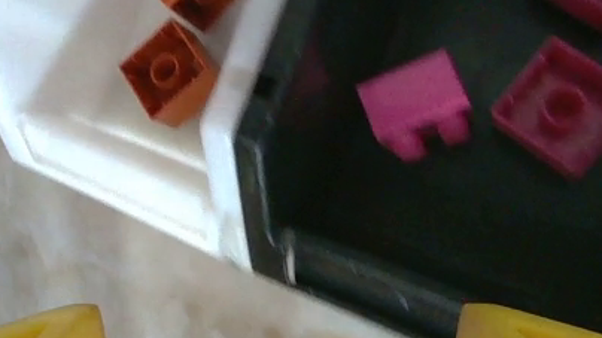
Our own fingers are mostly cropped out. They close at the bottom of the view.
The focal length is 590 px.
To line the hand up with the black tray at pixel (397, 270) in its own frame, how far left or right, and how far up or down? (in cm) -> 3.5 centimeters to the right, 4.3 centimeters down
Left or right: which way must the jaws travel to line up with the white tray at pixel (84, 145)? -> Left
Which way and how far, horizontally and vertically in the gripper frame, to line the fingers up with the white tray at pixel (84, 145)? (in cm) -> 7.3 centimeters to the left, 3.4 centimeters down
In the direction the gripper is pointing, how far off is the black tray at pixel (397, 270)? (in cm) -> 6.5 centimeters
